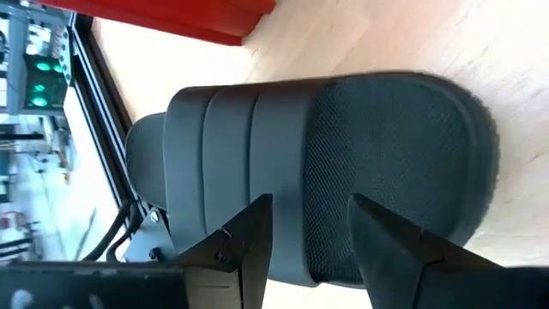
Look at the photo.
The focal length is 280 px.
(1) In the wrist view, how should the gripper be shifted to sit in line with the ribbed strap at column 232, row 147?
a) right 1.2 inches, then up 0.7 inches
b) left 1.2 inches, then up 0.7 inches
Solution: b
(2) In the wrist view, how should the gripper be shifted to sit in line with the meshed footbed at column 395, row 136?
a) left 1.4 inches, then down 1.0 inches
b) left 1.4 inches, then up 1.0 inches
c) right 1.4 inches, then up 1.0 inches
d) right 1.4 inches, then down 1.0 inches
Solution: c
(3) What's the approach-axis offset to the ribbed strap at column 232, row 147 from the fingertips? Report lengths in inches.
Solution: 0.8 inches
